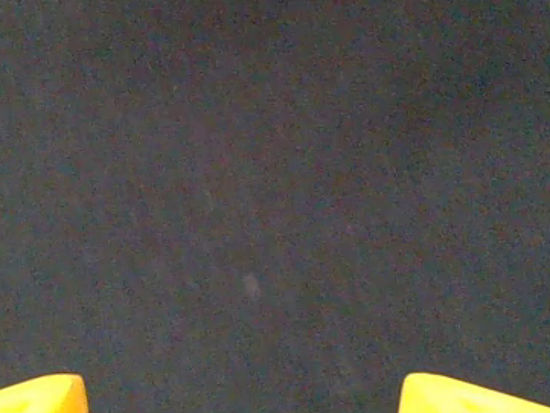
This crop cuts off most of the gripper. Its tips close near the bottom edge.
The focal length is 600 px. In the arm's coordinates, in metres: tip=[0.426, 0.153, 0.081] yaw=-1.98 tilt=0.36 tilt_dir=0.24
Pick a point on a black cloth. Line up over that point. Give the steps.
Black cloth: pixel (243, 122)
Where the gripper would land: (295, 274)
Offset right in the image ≈ -0.014 m
Offset up in the image ≈ 0.039 m
Image right, in the arm's axes = (cos(yaw), sin(yaw)) = (cos(-1.98), sin(-1.98)) = (-0.398, -0.917)
Image up, in the arm's axes = (-sin(yaw), cos(yaw)) = (0.917, -0.398)
Move = offset right * image right + offset up * image up = -0.014 * (-0.398, -0.917) + 0.039 * (0.917, -0.398) = (0.041, -0.003) m
Goal = tip + move = (0.426, 0.153) + (0.041, -0.003) = (0.467, 0.150) m
Distance to move = sqrt(0.041^2 + (-0.003)^2) = 0.041 m
Lined up before the move (within 0.02 m)? 0.041 >= 0.02, so no
